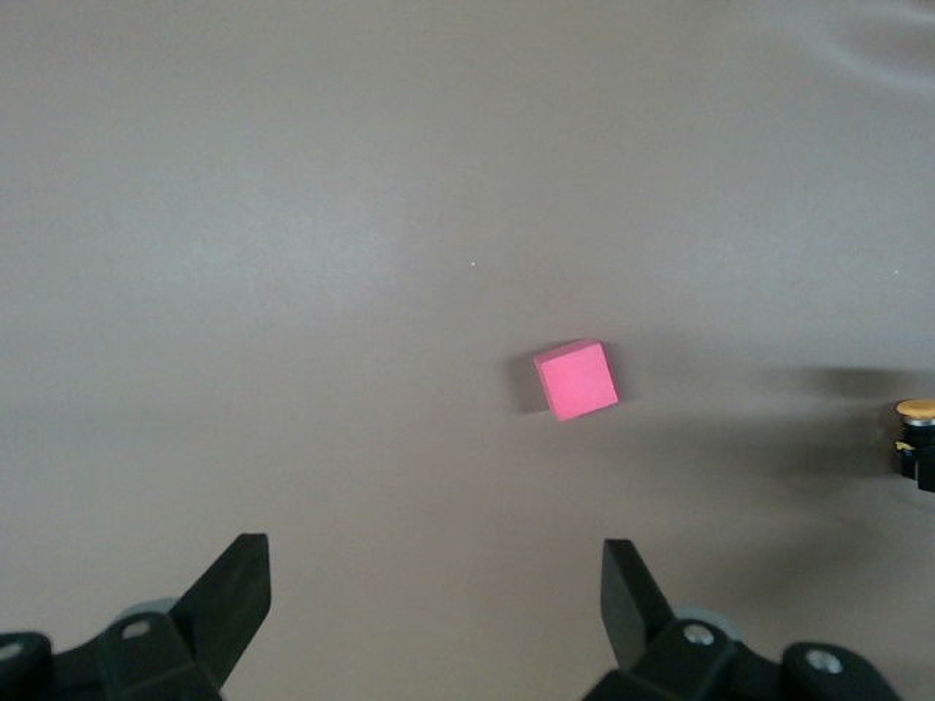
the red cube at (576, 380) forward offset from the jaw tips along the gripper's axis: 0.37 m
sideways alignment to the red cube at (576, 380): right 0.11 m
